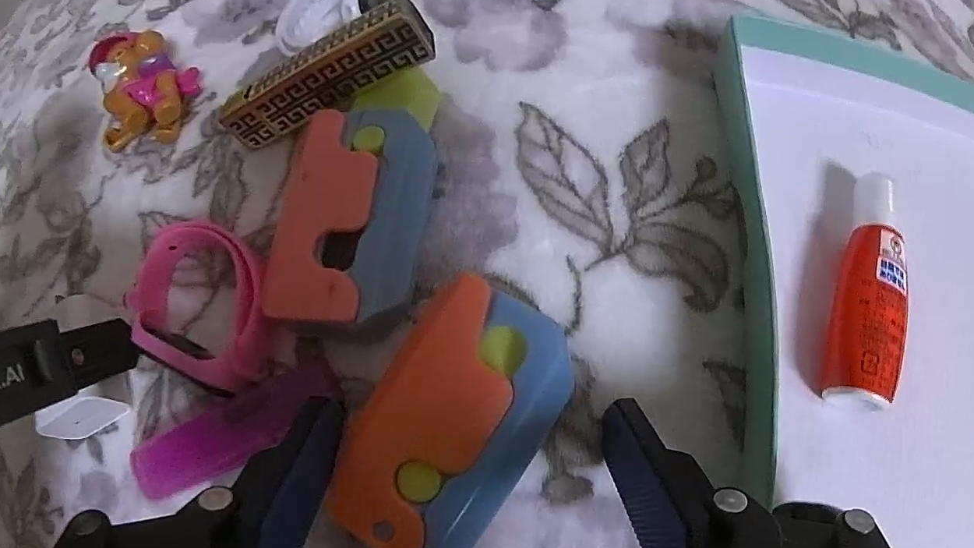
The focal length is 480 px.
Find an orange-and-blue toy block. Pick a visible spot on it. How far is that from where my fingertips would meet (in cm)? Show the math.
Where the fingertips would meet: pixel (470, 408), depth ≈ 12.9 cm
Orange-and-blue toy block: pixel (452, 429), depth ≈ 10.4 cm
Ahead = object depth − fingertip depth = 10.4 − 12.9 = -2.5 cm
Right of the fingertips ≈ -0.4 cm
Down from the fingertips ≈ -0.2 cm
Distance = √(ahead² + right² + down²) = √((-2.5)² + (-0.4)² + (-0.2)²) = 2.5 cm
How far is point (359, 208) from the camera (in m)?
0.129
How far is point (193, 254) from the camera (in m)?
0.156
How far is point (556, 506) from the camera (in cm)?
11.4
